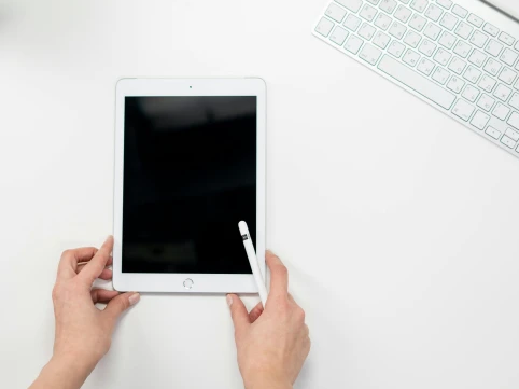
Is the white tablet's width under 40cm? Write 1 for yes and 0 for no.
Answer: 1
Sanity check: how long is the white tablet really?
Answer: 23.8cm
Estimate the distance between the camera and the white wireless keyboard.
Answer: 74.4cm
